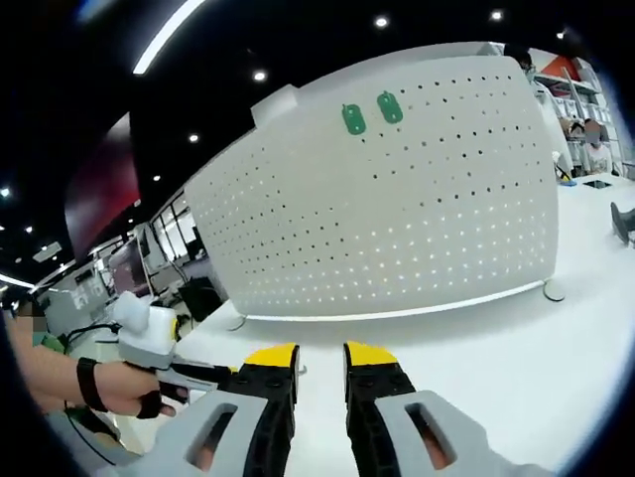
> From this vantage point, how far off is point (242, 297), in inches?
Approximately 19 in
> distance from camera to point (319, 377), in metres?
Approximately 0.26 m
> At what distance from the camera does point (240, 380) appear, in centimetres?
Approximately 6 cm
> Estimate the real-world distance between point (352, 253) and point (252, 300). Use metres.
Approximately 0.28 m
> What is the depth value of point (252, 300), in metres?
Approximately 0.46 m
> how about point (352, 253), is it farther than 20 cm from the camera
Yes
